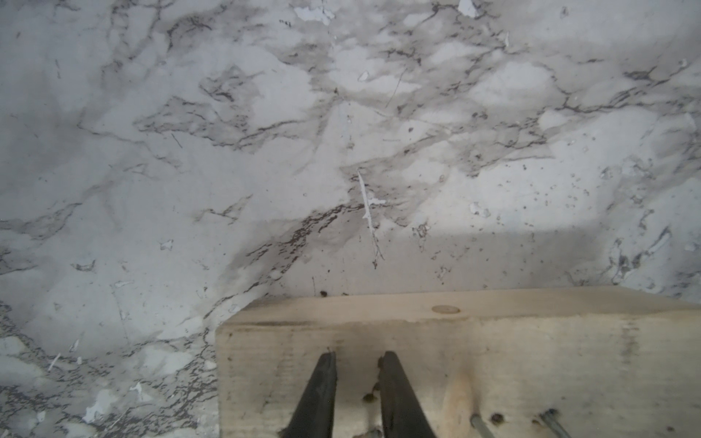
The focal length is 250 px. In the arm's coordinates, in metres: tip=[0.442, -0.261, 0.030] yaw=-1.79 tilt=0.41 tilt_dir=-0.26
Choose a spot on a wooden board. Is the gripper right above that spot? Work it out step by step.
Wooden board: at (595, 353)
Going straight down, the gripper lands at: (354, 362)
Error right in the picture ≈ 0.084 m
Error up in the picture ≈ 0.008 m
Picture right, in the arm's axes = (cos(yaw), sin(yaw)) = (cos(-1.79), sin(-1.79)) = (-0.217, -0.976)
Picture up, in the arm's axes = (-sin(yaw), cos(yaw)) = (0.976, -0.217)
Move = error right * picture right + error up * picture up = 0.084 * (-0.217, -0.976) + 0.008 * (0.976, -0.217) = (-0.010, -0.084) m
Goal = tip + move = (0.442, -0.261) + (-0.010, -0.084) = (0.432, -0.345) m
Length of the move = sqrt((-0.010)^2 + (-0.084)^2) = 0.085 m
Lined up (within 0.02 m)? 0.085 >= 0.02, so no
